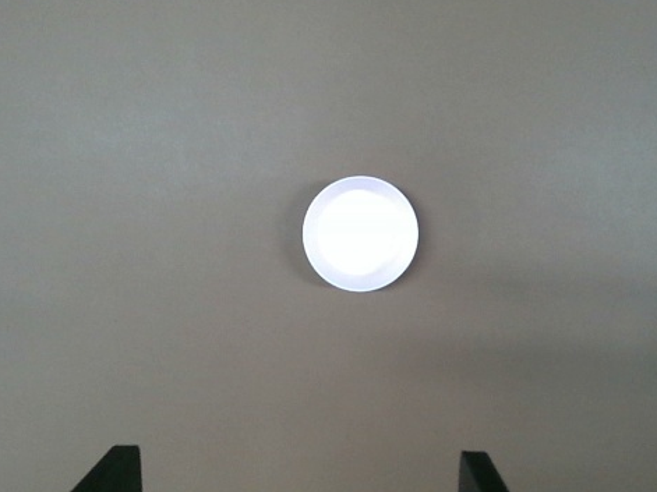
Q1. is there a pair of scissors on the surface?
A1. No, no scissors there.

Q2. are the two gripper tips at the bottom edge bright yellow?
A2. No, the gripper tips at the bottom edge are black.

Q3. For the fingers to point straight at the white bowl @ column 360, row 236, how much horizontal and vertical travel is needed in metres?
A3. Right 0.038m; up 0.070m

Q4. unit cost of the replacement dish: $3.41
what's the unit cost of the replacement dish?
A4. $3.41 per unit

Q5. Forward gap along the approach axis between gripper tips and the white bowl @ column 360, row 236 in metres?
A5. 0.442m

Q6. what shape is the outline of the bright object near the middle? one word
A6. Circle

